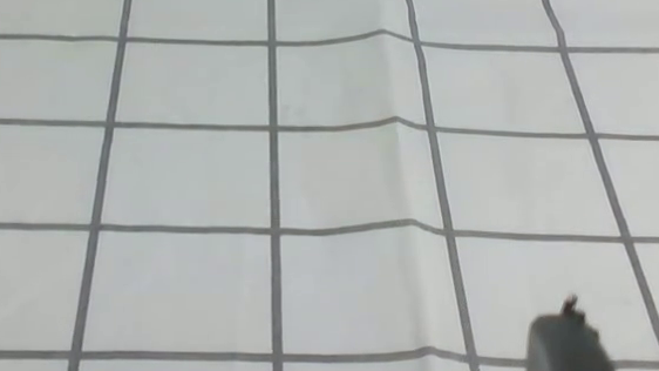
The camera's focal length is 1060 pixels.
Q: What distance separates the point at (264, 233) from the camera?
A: 0.274 m
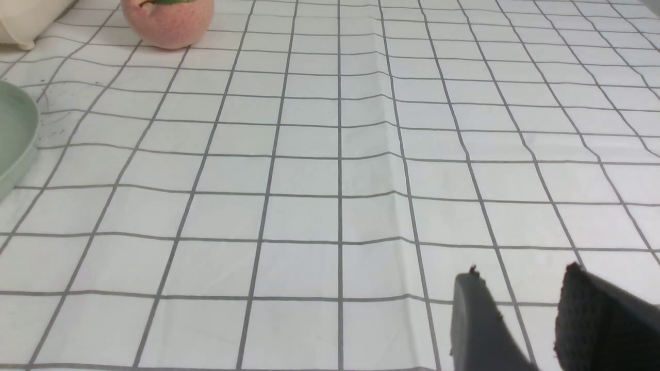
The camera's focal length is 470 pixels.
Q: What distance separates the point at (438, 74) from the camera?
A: 0.415 m
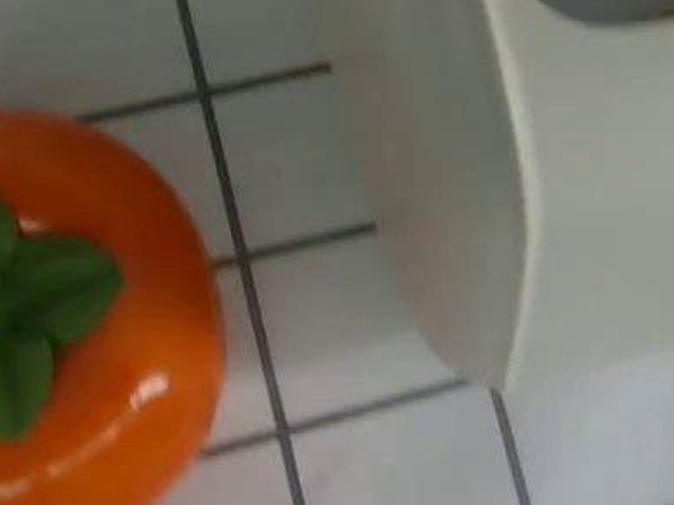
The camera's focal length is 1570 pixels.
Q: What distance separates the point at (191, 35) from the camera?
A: 0.384 m
